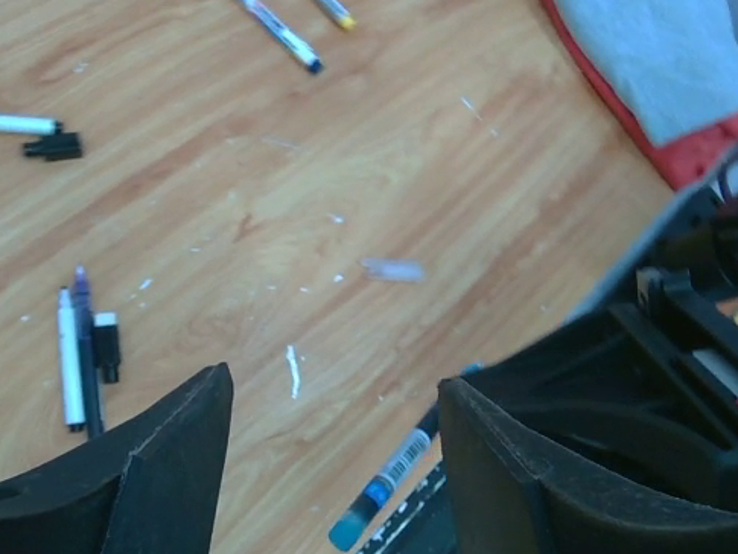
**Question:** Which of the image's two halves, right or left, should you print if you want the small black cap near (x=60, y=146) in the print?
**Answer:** left

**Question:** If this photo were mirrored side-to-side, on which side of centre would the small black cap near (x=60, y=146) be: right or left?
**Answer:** right

